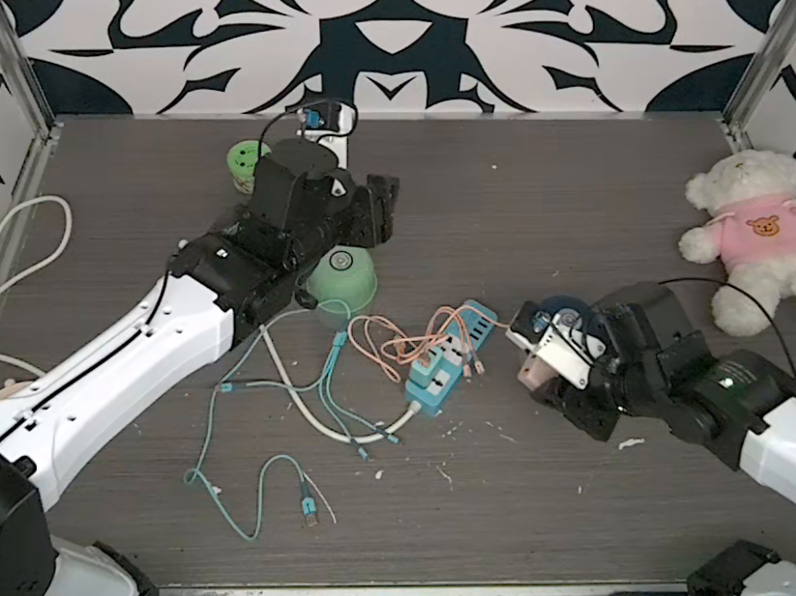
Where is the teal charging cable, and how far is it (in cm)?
(304, 347), 94.7 cm
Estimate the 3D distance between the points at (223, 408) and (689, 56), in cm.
89.9
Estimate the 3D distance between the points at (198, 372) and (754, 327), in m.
0.71
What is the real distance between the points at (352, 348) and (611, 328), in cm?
35.0
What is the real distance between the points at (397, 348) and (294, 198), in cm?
40.3
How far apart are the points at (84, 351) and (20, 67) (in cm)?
79.8
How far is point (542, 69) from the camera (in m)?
1.20
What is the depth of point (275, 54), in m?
1.16
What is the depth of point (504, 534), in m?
0.82
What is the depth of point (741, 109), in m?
1.23
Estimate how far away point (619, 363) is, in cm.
68.7
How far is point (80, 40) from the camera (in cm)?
114.3
